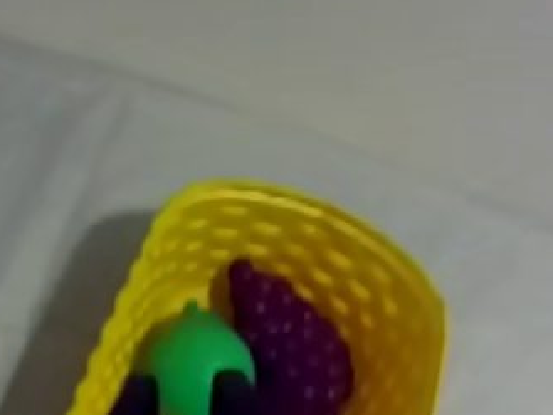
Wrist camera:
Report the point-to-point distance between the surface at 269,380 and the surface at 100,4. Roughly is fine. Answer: 33 cm
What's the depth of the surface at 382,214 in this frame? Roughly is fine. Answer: 58 cm
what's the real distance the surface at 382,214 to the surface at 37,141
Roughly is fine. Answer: 31 cm
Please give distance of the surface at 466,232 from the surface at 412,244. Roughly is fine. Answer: 7 cm
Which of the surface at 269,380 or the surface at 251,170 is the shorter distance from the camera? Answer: The surface at 269,380
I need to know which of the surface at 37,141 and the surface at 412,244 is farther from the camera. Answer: The surface at 412,244
